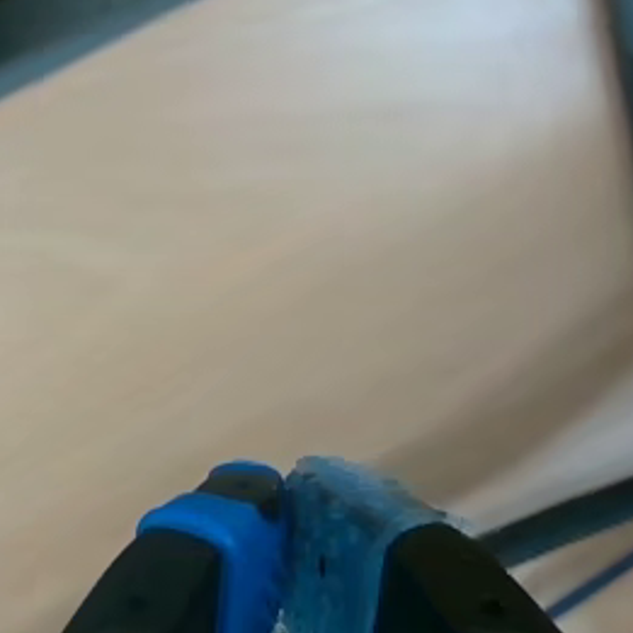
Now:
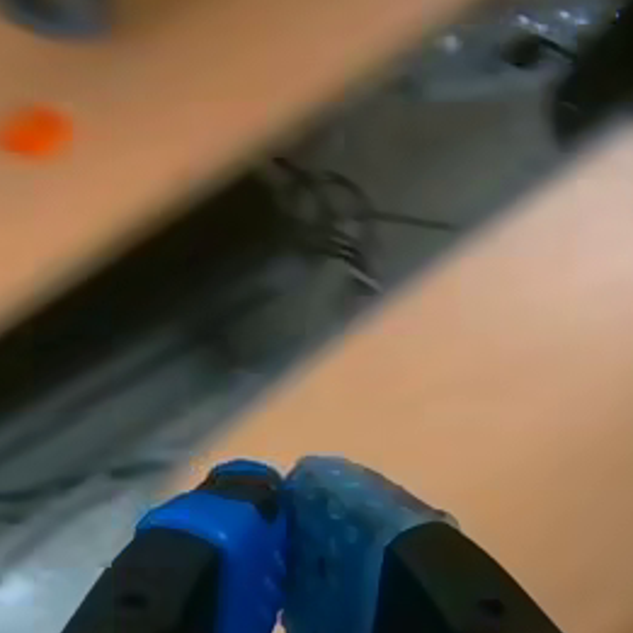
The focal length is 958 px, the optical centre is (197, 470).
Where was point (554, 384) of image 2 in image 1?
[367, 157]
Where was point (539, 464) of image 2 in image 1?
[329, 253]
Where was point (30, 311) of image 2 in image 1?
out of view
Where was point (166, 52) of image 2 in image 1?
out of view
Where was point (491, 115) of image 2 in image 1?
out of view
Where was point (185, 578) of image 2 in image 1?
on the gripper
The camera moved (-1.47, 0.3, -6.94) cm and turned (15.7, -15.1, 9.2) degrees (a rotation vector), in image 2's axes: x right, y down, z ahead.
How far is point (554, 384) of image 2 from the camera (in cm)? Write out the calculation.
In image 1: (367, 157)
Lens distortion: small
Without the rotation = (367, 157) rotated by (-15.7, 15.1, -9.2) degrees = (595, 373)
Shift in x = 595 - 554 = 41 px
Pixels from centre = 595 - 197 = 398 px
Depth = (focal length * move right - pixels from centre * move ahead) / shift = (958 * (-1.47) - 398 * (-6.94)) / 41 = (-1408.26 - (-2762.12)) / 41 = 1353.86 / 41 = 33.0 cm
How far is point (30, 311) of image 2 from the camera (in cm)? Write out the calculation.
In image 1: out of view, so can't triangulate
Depth by eye ≈ 53.0 cm
